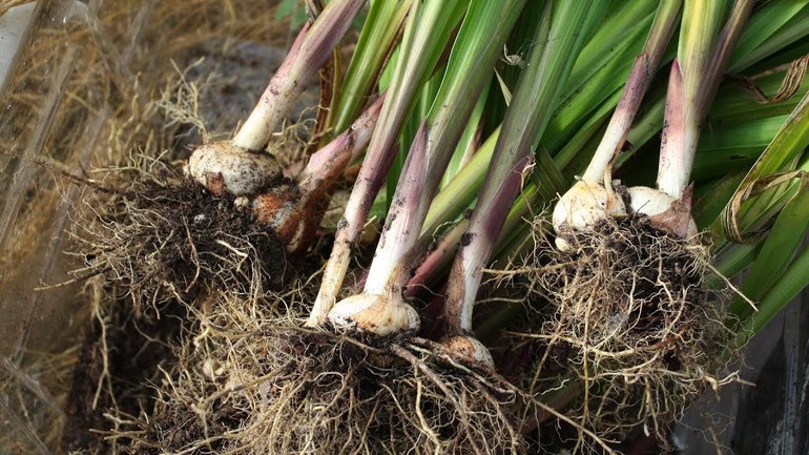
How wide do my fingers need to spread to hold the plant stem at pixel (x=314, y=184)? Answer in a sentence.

Edge to edge, the plant stem at pixel (x=314, y=184) spans 0.013 metres.

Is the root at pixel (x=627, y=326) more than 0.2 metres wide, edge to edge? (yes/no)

No.

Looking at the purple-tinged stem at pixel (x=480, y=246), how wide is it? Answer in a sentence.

Side to side, the width of the purple-tinged stem at pixel (x=480, y=246) is about 0.013 metres.

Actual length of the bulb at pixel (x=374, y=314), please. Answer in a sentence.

From one end to the other, the bulb at pixel (x=374, y=314) is roughly 0.033 metres.

